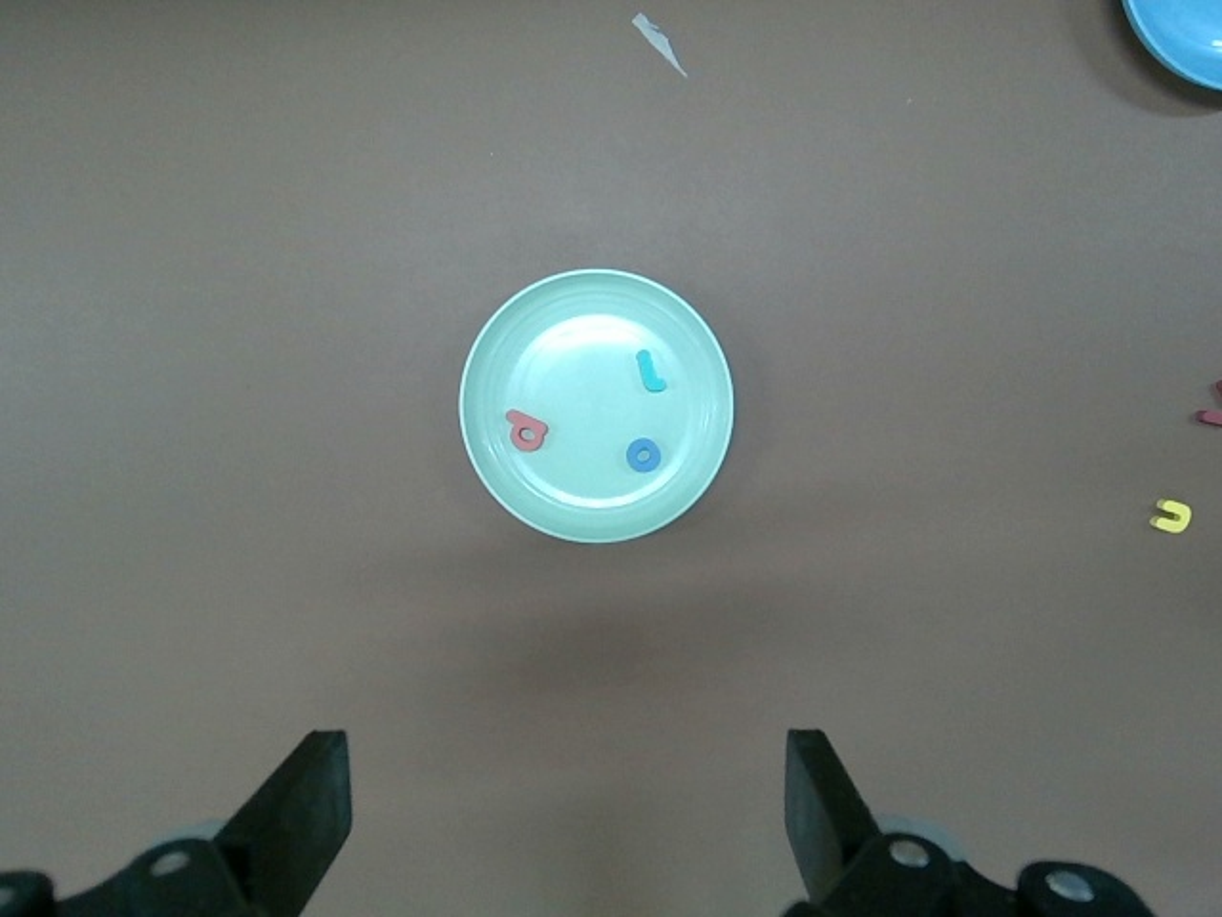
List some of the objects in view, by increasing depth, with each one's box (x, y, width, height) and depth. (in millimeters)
- red letter: [506, 409, 42, 44], 552 mm
- mint green plate: [460, 269, 273, 274], 552 mm
- blue letter o: [626, 437, 35, 35], 556 mm

